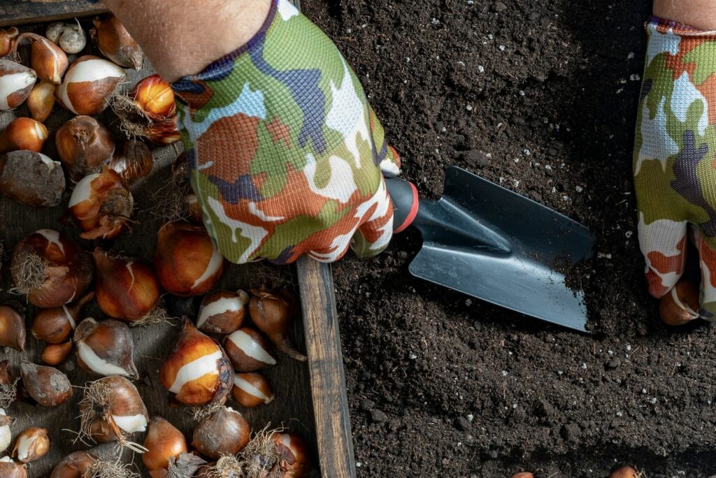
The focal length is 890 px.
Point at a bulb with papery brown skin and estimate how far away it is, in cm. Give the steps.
Pixel: (197, 369)
Endpoints: (184, 318), (208, 402)
Apparent span = sqrt((208 - 184)^2 + (402 - 318)^2) = 87 px
Physical span ≈ 5.6 cm
Depth = focal length * physical span / apparent span = 890 * 5.6 / 87 = 57.3 cm
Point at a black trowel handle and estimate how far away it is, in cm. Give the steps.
Pixel: (403, 203)
Endpoints: (399, 179), (405, 228)
Apparent span = sqrt((405 - 399)^2 + (228 - 179)^2) = 49 px
Physical span ≈ 3.1 cm
Depth = focal length * physical span / apparent span = 890 * 3.1 / 49 = 56.3 cm
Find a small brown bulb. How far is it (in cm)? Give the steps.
Pixel: (275, 317)
Endpoints: (263, 289), (296, 359)
Apparent span = sqrt((296 - 263)^2 + (359 - 289)^2) = 77 px
Physical span ≈ 5.0 cm
Depth = focal length * physical span / apparent span = 890 * 5.0 / 77 = 57.8 cm
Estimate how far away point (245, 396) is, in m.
0.577
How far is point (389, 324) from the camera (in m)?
0.619
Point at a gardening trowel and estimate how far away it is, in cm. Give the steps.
Pixel: (496, 246)
Endpoints: (386, 182), (582, 292)
Apparent span = sqrt((582 - 386)^2 + (292 - 182)^2) = 225 px
Physical span ≈ 15.4 cm
Depth = focal length * physical span / apparent span = 890 * 15.4 / 225 = 60.9 cm
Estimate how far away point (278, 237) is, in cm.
51.9
